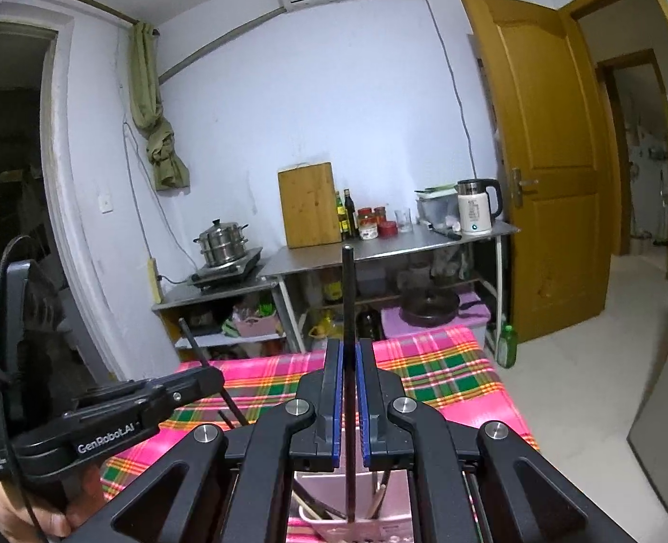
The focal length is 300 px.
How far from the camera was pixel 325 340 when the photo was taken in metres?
1.53

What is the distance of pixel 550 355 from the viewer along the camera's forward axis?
125.9 cm

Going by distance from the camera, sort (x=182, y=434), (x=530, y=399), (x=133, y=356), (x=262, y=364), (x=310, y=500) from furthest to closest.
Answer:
(x=133, y=356) → (x=530, y=399) → (x=262, y=364) → (x=182, y=434) → (x=310, y=500)

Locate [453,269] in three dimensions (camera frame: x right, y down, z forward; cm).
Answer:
(65.6, -1.2, 153.7)

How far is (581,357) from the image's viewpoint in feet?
3.73

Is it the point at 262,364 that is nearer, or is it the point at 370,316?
the point at 262,364

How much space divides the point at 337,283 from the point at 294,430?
1555mm

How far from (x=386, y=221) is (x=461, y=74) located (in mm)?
1013

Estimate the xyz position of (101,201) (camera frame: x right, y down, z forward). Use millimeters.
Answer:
(-1120, -338, 1065)

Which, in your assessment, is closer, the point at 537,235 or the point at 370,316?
the point at 537,235

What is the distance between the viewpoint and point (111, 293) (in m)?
1.09

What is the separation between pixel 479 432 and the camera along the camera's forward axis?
0.06m

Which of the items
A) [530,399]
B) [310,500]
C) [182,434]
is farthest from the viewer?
[530,399]

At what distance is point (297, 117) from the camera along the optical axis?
4.892 feet

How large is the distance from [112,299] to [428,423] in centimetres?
147.9

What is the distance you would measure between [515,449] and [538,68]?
5.572ft

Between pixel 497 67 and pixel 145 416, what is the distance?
159.7 cm

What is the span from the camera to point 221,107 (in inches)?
58.10

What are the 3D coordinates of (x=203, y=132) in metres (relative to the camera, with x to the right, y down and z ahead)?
(-0.800, -0.842, 1.525)

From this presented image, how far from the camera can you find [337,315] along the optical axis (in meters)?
1.73

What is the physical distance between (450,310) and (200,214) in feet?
5.04

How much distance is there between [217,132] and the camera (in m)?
1.53

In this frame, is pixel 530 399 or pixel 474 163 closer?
pixel 530 399
